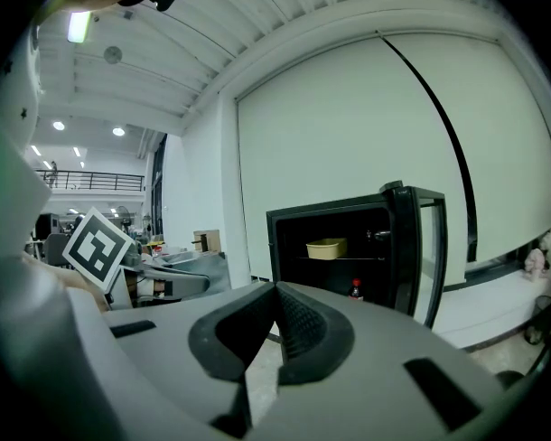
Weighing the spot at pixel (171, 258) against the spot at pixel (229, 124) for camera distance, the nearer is the spot at pixel (171, 258).
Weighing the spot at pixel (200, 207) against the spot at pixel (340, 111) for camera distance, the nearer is the spot at pixel (340, 111).
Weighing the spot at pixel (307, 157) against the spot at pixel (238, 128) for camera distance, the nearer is the spot at pixel (307, 157).
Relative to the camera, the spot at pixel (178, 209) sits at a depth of 1.88 m.
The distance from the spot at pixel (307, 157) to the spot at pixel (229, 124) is 1.03 m.
